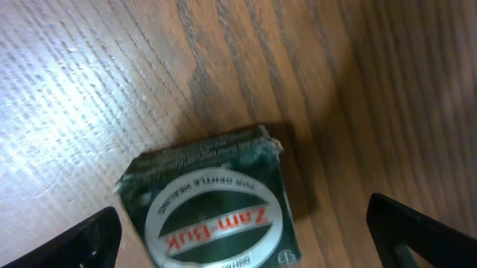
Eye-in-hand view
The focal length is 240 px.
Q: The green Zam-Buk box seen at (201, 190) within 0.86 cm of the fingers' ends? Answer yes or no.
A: No.
